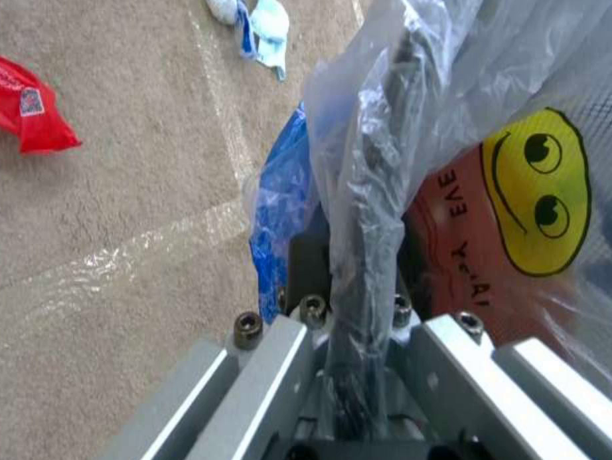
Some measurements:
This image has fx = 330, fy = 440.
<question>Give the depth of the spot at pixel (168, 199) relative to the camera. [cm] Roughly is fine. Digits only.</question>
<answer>44</answer>
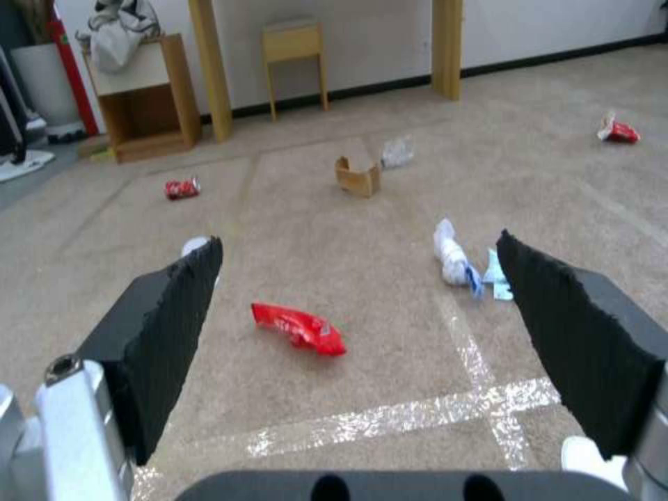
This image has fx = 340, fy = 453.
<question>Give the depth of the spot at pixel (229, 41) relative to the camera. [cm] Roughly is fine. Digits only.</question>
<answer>216</answer>
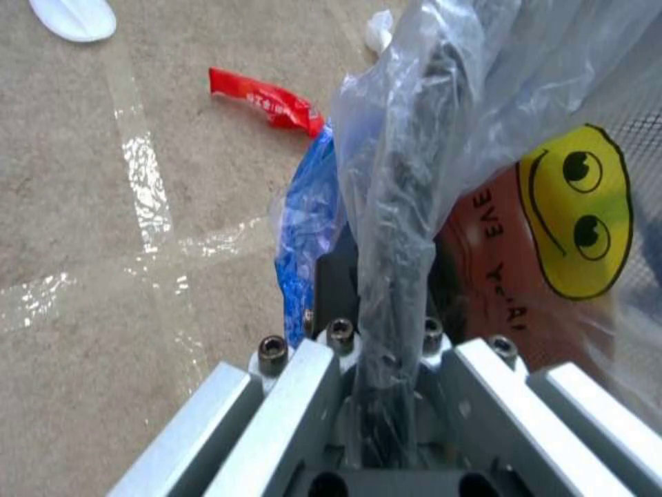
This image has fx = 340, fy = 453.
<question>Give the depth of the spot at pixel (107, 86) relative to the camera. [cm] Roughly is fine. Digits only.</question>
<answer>55</answer>
